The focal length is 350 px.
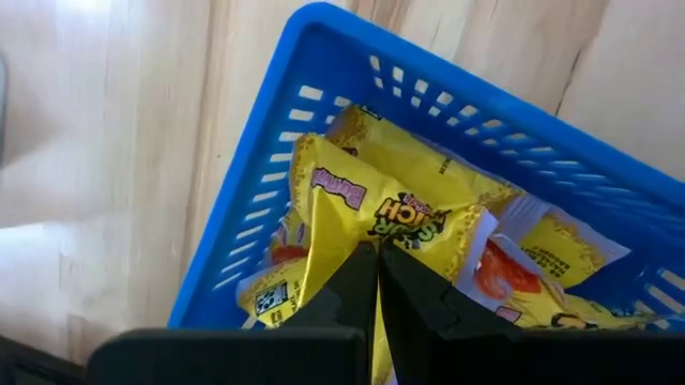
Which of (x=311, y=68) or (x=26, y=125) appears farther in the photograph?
(x=26, y=125)

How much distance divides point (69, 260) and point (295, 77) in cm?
18.5

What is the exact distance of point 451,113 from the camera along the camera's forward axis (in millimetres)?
110

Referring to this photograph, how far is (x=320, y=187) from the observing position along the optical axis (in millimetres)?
102

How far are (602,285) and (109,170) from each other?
0.732 feet

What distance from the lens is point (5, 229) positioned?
0.19 metres

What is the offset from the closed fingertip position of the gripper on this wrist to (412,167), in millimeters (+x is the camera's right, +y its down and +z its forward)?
(11, -28, 1)

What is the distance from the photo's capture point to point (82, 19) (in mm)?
154

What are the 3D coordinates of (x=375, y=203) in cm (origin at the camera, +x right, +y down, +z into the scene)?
(0.9, 0.2, 10.0)

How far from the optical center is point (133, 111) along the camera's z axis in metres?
0.16

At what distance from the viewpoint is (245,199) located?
0.340 feet

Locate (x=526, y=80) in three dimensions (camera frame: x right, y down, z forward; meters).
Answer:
(0.066, -0.042, 0.126)

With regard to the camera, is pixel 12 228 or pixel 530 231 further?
pixel 12 228

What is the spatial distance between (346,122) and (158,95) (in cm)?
9.5

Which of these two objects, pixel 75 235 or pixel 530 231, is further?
pixel 75 235

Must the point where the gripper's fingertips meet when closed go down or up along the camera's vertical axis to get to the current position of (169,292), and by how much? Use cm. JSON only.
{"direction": "down", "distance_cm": 3.2}

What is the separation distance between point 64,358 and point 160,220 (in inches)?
4.88

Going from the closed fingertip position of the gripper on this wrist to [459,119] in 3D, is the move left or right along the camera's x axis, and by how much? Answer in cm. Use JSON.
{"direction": "right", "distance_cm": 2.7}

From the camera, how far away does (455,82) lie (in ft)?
0.26

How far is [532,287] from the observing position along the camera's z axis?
0.338 ft

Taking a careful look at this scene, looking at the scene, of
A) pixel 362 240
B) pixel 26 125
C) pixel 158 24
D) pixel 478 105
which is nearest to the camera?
pixel 478 105

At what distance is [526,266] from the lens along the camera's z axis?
0.10 m

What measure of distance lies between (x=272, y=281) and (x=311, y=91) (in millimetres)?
67

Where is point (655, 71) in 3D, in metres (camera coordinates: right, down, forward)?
(0.106, -0.043, 0.117)

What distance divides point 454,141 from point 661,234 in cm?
7.7

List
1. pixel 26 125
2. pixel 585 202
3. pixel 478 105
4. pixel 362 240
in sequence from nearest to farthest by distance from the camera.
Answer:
pixel 478 105, pixel 362 240, pixel 585 202, pixel 26 125

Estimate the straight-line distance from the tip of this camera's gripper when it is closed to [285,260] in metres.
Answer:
0.04
